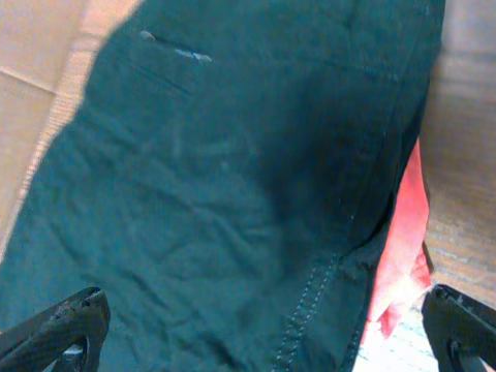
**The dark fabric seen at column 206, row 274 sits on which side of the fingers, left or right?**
left

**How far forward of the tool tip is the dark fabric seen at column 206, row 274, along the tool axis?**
2.9 in

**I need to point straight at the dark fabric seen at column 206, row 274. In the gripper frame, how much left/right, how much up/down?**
1.3 in left, then 2.1 in down

